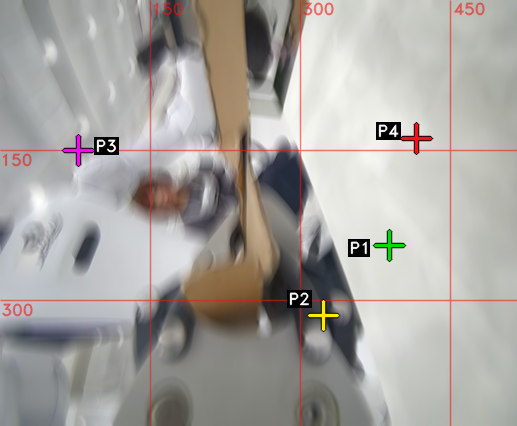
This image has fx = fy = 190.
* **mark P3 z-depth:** 3990 mm
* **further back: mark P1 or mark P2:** mark P1
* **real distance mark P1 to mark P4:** 131 mm
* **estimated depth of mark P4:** 201 mm
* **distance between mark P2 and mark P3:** 5591 mm
